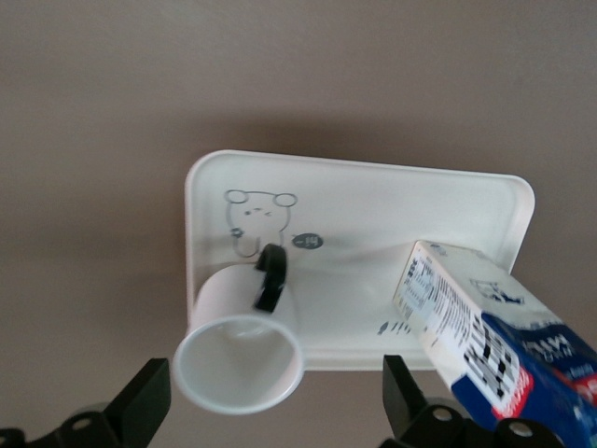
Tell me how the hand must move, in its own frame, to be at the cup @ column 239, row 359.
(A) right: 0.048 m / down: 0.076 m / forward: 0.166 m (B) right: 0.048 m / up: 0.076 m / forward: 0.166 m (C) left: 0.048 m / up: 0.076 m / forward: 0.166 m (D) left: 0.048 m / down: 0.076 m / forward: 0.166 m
D
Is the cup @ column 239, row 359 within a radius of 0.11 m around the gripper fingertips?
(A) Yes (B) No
B
